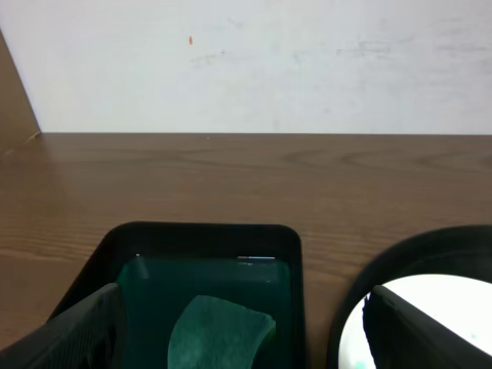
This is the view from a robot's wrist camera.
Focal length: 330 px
from the fingertips to the green sponge, what's the x, y, z offset in millimeters? axes are x right, y down, z forward.
[-17, 70, 141]
